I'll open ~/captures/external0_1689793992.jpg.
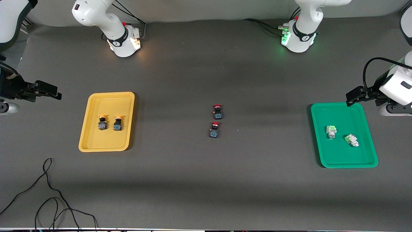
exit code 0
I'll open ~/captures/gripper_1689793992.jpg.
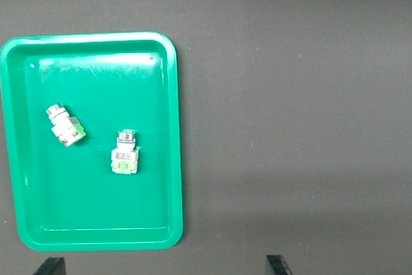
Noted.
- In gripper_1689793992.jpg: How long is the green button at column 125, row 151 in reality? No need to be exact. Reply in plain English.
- The real-world length of the green button at column 125, row 151 comes to approximately 66 mm.
